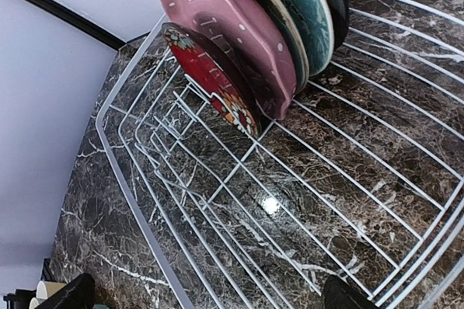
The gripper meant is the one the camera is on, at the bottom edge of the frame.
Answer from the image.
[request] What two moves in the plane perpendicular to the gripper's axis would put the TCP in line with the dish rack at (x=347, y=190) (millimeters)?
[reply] Move 132 mm to the right and 38 mm down.
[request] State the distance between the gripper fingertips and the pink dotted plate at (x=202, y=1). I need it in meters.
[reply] Close to 0.237 m.
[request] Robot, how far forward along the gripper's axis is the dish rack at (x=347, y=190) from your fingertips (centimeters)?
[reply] 13.2 cm forward.
